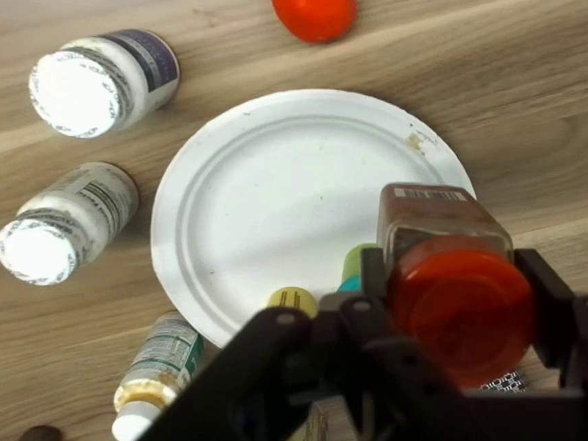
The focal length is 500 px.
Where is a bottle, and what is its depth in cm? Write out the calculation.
Position in the image: (73, 217)
Edges: (6, 268), (132, 180)
Span in pixels = √((132 - 6)² + (268 - 180)²) = 154 px
Real span ≈ 8.7 cm
Depth = focal length · real span / span in pixels = 500 · 8.7 / 154 = 28.2 cm
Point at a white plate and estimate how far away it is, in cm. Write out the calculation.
Position in the image: (279, 173)
Edges: (162, 284), (404, 111)
Span in pixels = √((404 - 162)² + (284 - 111)²) = 297 px
Real span ≈ 20.0 cm
Depth = focal length · real span / span in pixels = 500 · 20.0 / 297 = 33.7 cm
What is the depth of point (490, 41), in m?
0.300
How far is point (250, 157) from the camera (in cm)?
32.3
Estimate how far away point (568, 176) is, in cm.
33.8
